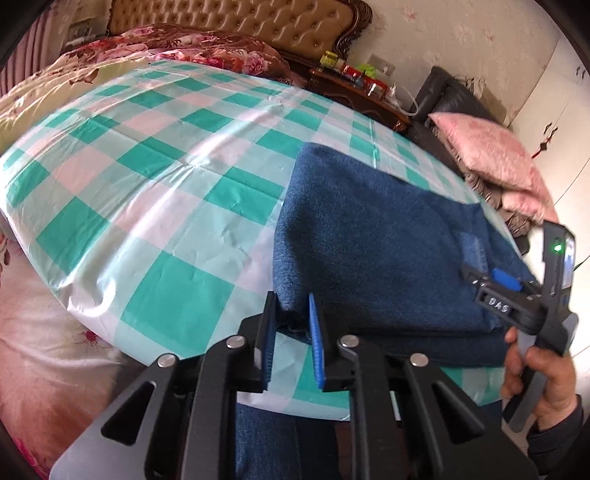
The vector from the surface at (365, 266) to the surface at (160, 191) has a length of 0.184 m.
Measured from the camera, the closer of the surface at (151, 198) and the surface at (326, 172) is the surface at (151, 198).
From the viewpoint of this photo, the surface at (340, 224) is 0.186 m away.
Relative to the camera, the surface at (160, 191) sits at a depth of 0.171 m.
Between the surface at (365, 266) and the surface at (416, 256), the nearer to the camera turns out to be the surface at (365, 266).
The camera's distance to the surface at (265, 146) comes out to 0.259 m.
